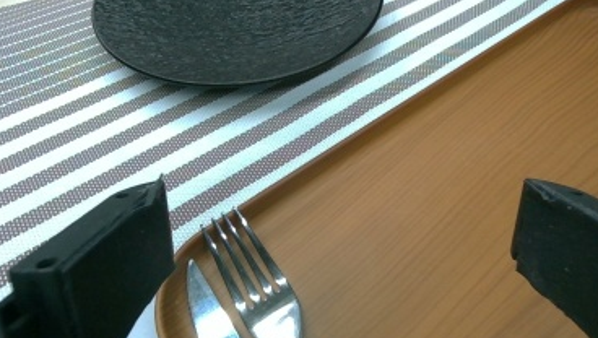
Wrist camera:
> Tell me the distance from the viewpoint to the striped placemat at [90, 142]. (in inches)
8.4 in.
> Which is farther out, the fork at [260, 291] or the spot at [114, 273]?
The fork at [260, 291].
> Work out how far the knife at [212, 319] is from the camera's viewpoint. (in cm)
14.7 cm.
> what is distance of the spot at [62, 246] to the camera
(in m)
0.063 m.
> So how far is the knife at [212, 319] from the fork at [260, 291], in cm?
2.2 cm.
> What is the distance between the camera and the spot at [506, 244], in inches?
6.5 in.
